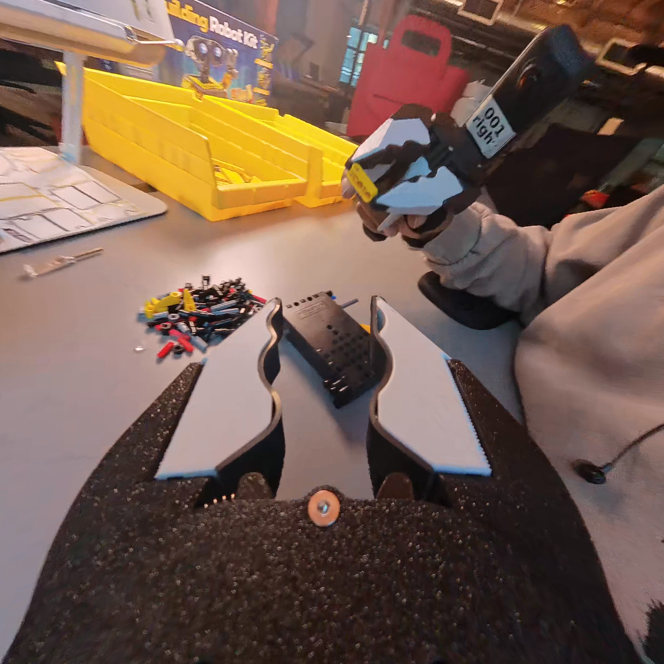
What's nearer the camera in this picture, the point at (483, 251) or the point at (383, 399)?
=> point at (383, 399)
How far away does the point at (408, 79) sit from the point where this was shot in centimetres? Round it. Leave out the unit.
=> 85
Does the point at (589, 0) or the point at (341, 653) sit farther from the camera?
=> point at (589, 0)
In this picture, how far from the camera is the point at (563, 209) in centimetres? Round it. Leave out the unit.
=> 96
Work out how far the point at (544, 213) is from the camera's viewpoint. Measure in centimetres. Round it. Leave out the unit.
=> 101
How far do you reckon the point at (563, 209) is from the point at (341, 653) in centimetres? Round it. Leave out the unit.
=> 130
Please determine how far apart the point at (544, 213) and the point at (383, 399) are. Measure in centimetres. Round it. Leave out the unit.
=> 128
